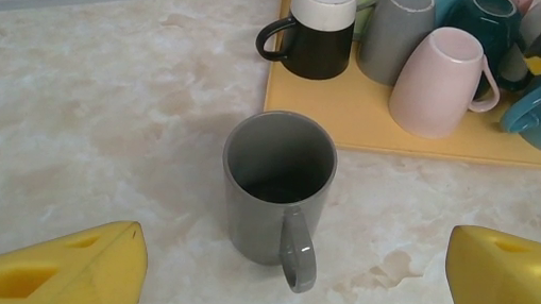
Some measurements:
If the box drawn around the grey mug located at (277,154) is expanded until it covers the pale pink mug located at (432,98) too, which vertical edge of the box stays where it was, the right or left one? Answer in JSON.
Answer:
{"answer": "left"}
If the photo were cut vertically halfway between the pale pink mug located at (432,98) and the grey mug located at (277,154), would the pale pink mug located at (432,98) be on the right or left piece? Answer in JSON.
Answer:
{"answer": "right"}
